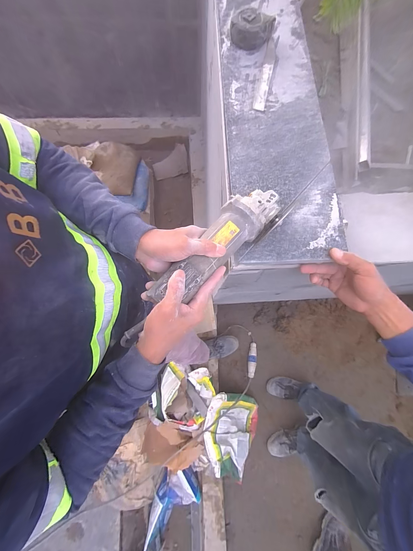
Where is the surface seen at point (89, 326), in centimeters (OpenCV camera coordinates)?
(-14.4, 6.2, 27.2)

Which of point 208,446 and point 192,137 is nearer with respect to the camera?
point 208,446

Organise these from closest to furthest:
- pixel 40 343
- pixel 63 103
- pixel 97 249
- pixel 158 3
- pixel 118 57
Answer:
pixel 40 343
pixel 97 249
pixel 158 3
pixel 118 57
pixel 63 103

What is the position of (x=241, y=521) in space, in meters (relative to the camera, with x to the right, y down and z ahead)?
(0.186, 1.327, 1.192)

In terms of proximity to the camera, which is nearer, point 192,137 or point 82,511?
point 82,511

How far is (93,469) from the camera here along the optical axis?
27.5cm

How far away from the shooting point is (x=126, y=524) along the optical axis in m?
1.16

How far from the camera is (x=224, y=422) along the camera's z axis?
1201 mm

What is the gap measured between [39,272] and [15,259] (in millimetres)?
28

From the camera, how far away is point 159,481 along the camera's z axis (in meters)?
1.20

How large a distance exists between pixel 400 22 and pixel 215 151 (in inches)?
48.46

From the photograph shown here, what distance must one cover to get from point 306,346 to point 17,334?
1504 mm

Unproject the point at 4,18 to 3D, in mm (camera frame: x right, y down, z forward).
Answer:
(-1030, -1310, 1129)

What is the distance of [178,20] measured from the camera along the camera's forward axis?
3.699 ft

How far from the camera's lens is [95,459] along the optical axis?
277mm

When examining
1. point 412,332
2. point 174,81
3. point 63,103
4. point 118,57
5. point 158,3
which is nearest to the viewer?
point 412,332

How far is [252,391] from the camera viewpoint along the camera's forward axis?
137.0cm

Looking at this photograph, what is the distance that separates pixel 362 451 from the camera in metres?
0.63

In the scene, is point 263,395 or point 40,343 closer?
point 40,343

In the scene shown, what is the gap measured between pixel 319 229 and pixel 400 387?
5.443 ft

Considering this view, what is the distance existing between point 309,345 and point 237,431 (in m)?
0.66

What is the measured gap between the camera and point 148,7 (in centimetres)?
107.2

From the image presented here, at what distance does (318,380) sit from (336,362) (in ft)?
0.64
